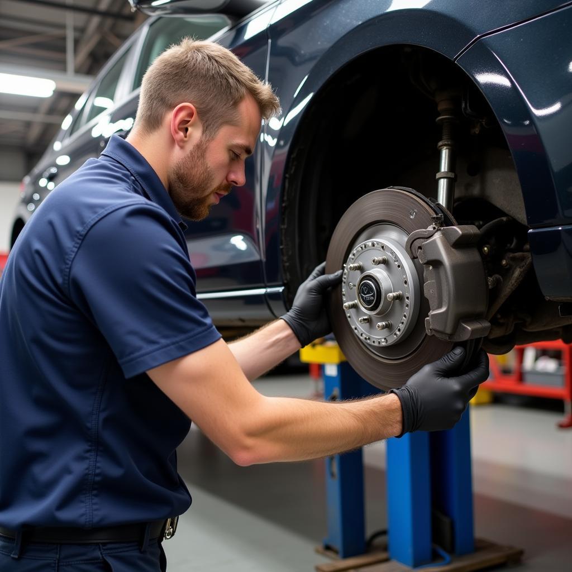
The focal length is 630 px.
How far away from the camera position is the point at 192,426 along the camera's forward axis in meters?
5.14

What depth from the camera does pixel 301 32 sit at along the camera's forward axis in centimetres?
135

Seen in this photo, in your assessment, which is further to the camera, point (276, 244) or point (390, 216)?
point (276, 244)

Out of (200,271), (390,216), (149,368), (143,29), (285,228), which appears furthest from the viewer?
(143,29)

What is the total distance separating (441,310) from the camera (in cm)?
101

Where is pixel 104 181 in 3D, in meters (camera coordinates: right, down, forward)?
(-0.26, -0.15, 0.89)

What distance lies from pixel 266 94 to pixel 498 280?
51 cm

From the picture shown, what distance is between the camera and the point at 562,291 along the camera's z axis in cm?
90

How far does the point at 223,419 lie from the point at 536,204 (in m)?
0.53

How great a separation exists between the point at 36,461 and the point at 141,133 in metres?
0.51

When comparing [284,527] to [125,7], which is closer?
[284,527]

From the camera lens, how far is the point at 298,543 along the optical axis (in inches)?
94.7

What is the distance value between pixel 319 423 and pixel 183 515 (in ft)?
6.84

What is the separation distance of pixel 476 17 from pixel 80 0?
6.66 metres

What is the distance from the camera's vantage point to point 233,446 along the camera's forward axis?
82cm

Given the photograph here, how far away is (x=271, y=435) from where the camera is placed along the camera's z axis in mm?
847

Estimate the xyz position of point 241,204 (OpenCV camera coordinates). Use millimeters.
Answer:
(-108, -200, 1534)

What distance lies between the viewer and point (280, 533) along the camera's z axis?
249 centimetres

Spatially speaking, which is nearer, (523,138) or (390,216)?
(523,138)

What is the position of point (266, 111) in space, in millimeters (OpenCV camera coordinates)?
(-34, -298, 1078)

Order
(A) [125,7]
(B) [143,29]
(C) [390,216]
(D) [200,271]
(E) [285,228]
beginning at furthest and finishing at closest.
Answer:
(A) [125,7]
(B) [143,29]
(D) [200,271]
(E) [285,228]
(C) [390,216]

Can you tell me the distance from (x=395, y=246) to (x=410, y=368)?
224mm

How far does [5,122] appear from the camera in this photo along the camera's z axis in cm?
987
